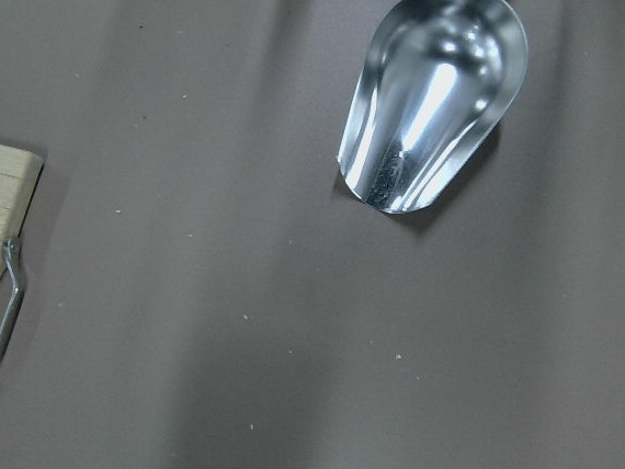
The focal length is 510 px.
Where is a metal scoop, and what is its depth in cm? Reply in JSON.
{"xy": [441, 77], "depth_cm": 33.3}
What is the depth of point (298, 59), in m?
0.370
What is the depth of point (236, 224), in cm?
35.1
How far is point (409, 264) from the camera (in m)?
0.337
